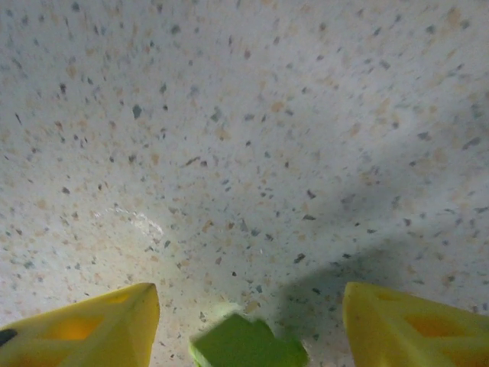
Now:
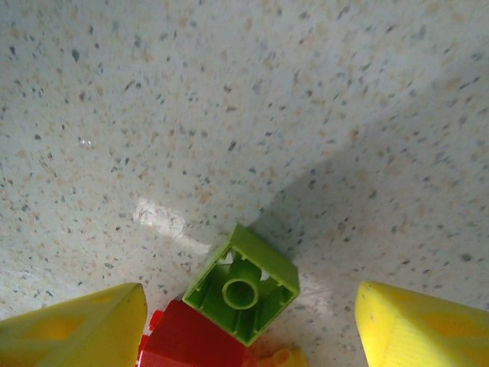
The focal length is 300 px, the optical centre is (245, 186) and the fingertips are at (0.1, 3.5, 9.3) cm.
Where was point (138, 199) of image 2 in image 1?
[170, 289]
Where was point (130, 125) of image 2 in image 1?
[181, 205]
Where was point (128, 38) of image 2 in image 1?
[206, 108]
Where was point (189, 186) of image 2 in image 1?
[237, 290]
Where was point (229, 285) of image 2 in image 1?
out of view
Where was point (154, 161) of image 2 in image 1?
[201, 252]
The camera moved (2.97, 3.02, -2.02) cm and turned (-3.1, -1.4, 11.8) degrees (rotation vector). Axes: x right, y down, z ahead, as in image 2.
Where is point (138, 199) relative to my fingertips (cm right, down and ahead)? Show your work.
In image 1: (170, 289)
Lens distortion: small
Without the rotation = (170, 289) rotated by (3.1, 1.4, -11.8) degrees = (199, 283)
Disparity in y = 283 − 199 = 84 px
Pixels from centre = 283 − 186 = 97 px
Depth = (focal length × move down − pixels from centre × move ahead) / disparity = (300 × 3.02 − 97 × (-2.02)) / 84 = (906 − (-195.94)) / 84 = 1101.94 / 84 = 13.1 cm
Right of the camera = (x − centre x) × depth / focal length = (138 − 245) × 13.1 / 300 = -4.7 cm
Down from the camera = (y − centre y) × depth / focal length = (199 − 186) × 13.1 / 300 = 0.6 cm
Offset = (right, down, depth) − fingertips = (-4.7, 0.6, 13.1) − (0.1, 3.5, 9.3) = (-4.8, -2.9, 3.8) cm
Between the fingers? no
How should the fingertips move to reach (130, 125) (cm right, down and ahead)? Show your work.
In image 1: (181, 205)
Lens distortion: small
Without the rotation = (181, 205) rotated by (3.1, 1.4, -11.8) degrees = (192, 201)
Disparity in y = 201 − 125 = 76 px
Pixels from centre = 201 − 186 = 15 px
Depth = (focal length × move down − pixels from centre × move ahead) / disparity = (300 × 3.02 − 15 × (-2.02)) / 76 = (906 − (-30.3)) / 76 = 936.3 / 76 = 12.3 cm
Right of the camera = (x − centre x) × depth / focal length = (130 − 245) × 12.3 / 300 = -4.7 cm
Down from the camera = (y − centre y) × depth / focal length = (125 − 186) × 12.3 / 300 = -2.5 cm
Offset = (right, down, depth) − fingertips = (-4.7, -2.5, 12.3) − (0.1, 3.5, 9.3) = (-4.8, -6.0, 3.0) cm
Between the fingers? no
